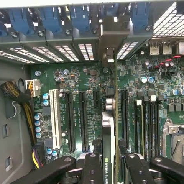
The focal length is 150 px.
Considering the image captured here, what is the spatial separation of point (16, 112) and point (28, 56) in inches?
2.66

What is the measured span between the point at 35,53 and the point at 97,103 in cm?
10.9

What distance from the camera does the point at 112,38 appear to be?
0.396 feet

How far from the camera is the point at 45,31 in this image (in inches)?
4.53

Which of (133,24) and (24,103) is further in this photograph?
(24,103)

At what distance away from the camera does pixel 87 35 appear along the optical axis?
116mm

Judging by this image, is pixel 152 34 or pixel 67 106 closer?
pixel 152 34

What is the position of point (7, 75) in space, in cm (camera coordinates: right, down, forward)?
(-9.9, -2.0, 18.4)

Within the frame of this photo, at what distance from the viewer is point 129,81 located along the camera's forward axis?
8.80 inches

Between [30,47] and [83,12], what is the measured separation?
60 millimetres

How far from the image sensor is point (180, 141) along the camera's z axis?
22.1cm

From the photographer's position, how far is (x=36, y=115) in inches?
8.84

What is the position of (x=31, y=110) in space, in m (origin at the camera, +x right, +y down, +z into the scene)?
(-0.089, 0.027, 0.230)

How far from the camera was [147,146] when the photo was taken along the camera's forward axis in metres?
0.225

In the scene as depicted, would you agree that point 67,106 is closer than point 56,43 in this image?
No

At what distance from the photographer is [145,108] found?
0.722ft

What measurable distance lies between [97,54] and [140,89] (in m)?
0.090
